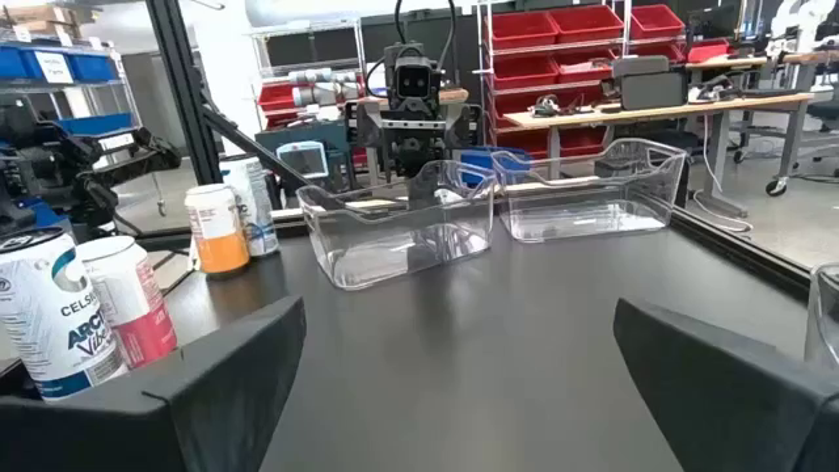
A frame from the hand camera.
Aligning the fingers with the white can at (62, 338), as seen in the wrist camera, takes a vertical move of thirteen centimetres down.
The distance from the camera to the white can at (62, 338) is thirty-two centimetres.
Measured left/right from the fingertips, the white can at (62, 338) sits twenty-eight centimetres left.
